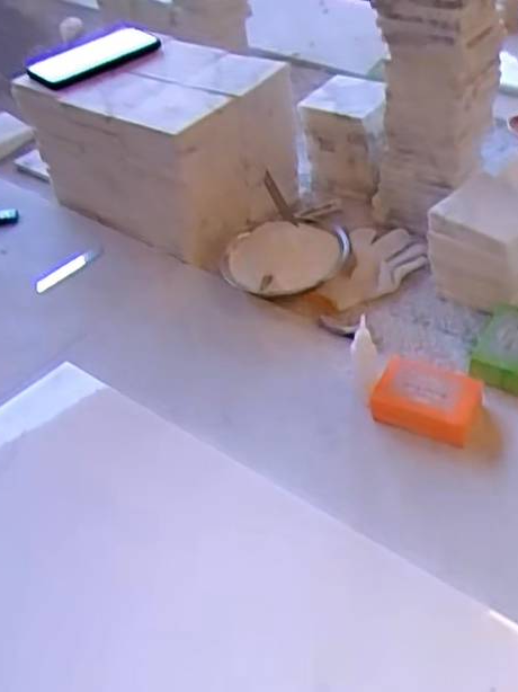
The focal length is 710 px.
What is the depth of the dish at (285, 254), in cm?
84.8
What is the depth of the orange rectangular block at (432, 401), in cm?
67.4
